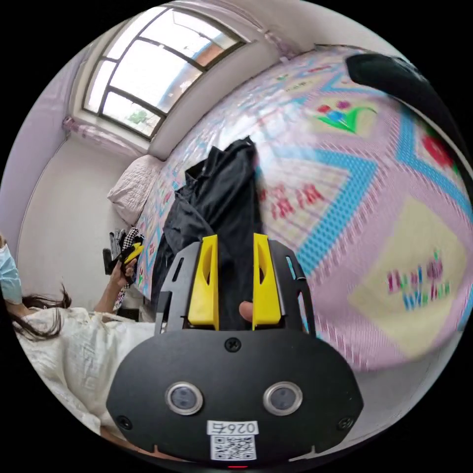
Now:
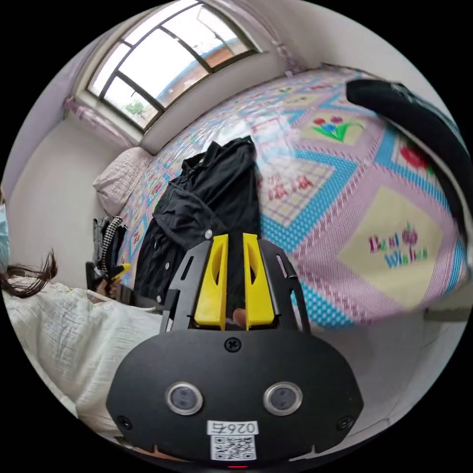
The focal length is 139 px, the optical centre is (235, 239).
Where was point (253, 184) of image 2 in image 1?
[254, 199]
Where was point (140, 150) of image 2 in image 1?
[150, 157]
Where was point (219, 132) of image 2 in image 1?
[221, 132]
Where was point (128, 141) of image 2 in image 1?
[136, 150]
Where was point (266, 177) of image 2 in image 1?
[269, 187]
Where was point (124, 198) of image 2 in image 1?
[140, 206]
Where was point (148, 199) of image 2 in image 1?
[160, 209]
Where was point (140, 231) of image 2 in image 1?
[154, 243]
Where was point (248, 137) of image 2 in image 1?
[247, 137]
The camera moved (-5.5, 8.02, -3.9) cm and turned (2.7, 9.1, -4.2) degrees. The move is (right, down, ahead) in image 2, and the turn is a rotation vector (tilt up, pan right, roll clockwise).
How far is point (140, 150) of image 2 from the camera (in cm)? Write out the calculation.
In image 1: (150, 157)
Lens distortion: too large to triangulate
Depth ≈ 182.9 cm
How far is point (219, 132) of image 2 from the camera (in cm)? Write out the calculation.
In image 1: (221, 132)
Lens distortion: too large to triangulate
Depth ≈ 79.3 cm
